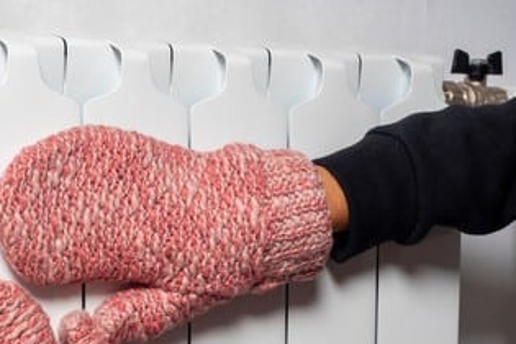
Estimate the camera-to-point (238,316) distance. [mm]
around 1194 millimeters
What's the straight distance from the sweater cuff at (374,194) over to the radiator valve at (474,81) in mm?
around 248 millimeters
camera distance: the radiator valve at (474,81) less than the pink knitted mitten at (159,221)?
no
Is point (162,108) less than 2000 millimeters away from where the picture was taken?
yes
